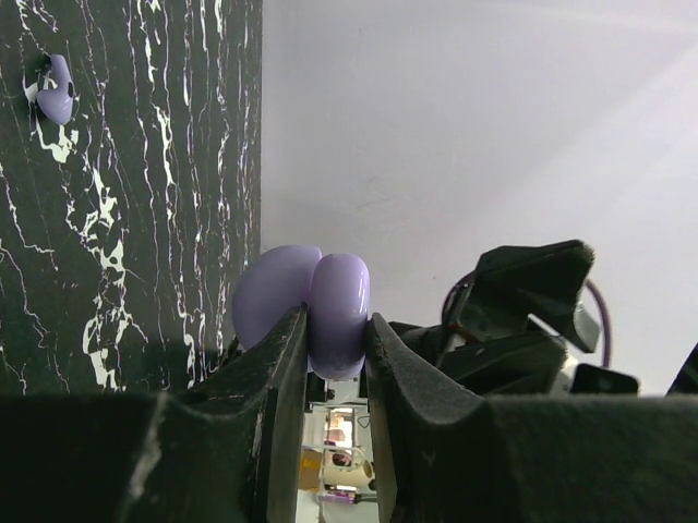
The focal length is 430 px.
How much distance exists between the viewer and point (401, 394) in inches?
2.99

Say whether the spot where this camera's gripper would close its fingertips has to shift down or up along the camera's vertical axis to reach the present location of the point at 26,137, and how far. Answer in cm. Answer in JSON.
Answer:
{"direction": "up", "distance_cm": 7.6}

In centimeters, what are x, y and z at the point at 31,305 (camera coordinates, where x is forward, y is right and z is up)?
(20.0, -14.7, -1.9)

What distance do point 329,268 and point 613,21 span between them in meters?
0.776

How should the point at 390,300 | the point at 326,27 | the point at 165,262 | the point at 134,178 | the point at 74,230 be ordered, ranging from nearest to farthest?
the point at 74,230 → the point at 134,178 → the point at 165,262 → the point at 326,27 → the point at 390,300

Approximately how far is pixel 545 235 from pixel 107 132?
76.0cm

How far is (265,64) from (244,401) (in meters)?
0.728

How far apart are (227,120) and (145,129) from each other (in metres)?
0.218

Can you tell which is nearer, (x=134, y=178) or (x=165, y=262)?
(x=134, y=178)

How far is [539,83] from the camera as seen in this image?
27.54 inches

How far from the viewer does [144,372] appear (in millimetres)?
332

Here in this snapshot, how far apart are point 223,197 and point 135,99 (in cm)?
23.5

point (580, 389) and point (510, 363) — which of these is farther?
point (580, 389)

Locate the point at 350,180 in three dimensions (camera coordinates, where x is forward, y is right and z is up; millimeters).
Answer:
(778, 17, 153)

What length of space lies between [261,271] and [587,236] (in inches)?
31.94

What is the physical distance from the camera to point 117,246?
0.276 meters

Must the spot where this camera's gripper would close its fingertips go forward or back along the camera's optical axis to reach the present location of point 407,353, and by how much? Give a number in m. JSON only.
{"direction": "back", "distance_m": 0.047}

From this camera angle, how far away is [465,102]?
717 millimetres

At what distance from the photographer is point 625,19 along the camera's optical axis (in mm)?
660

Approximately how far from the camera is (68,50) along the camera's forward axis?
211 millimetres

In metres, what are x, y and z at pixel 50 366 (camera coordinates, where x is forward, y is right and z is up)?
(0.218, -0.150, -0.053)

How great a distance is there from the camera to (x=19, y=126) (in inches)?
7.25

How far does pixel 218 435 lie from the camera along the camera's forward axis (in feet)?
0.150

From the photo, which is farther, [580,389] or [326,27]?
[326,27]

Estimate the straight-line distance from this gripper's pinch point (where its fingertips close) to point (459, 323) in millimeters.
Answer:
143

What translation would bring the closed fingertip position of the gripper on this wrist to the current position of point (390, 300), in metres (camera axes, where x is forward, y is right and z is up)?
(0.723, 0.103, -0.054)

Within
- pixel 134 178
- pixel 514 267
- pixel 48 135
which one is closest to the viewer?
pixel 48 135
